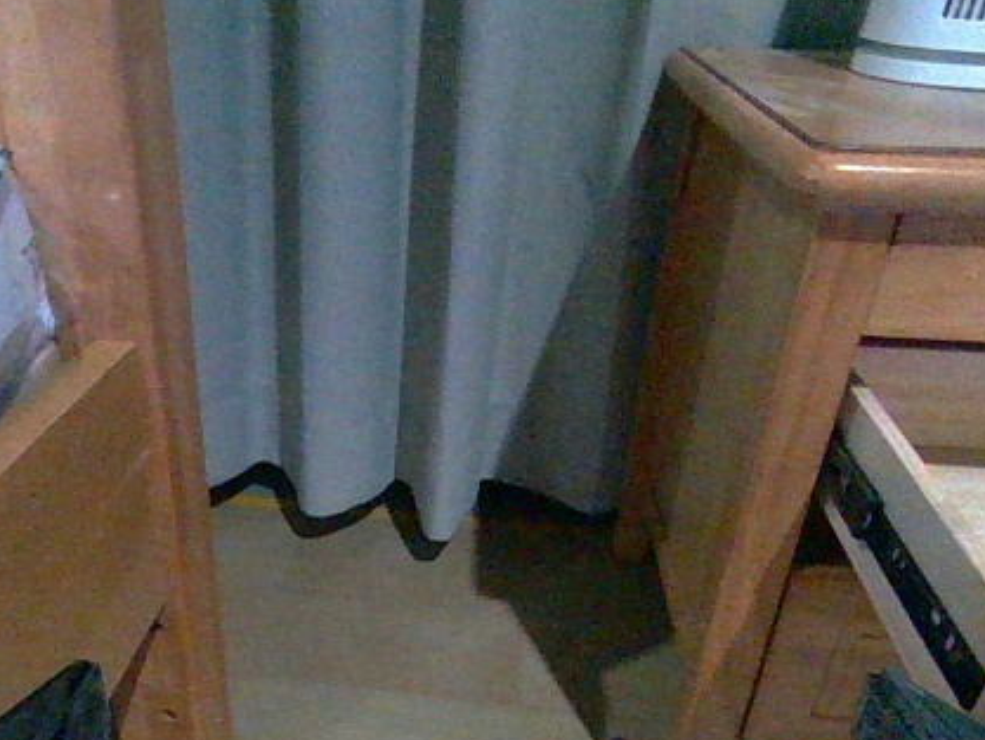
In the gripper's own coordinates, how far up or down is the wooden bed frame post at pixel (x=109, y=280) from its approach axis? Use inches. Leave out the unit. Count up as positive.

-2.5

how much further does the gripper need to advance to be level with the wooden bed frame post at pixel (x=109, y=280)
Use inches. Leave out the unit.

14.5

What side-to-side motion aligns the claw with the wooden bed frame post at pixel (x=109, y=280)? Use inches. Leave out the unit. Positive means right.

-5.7

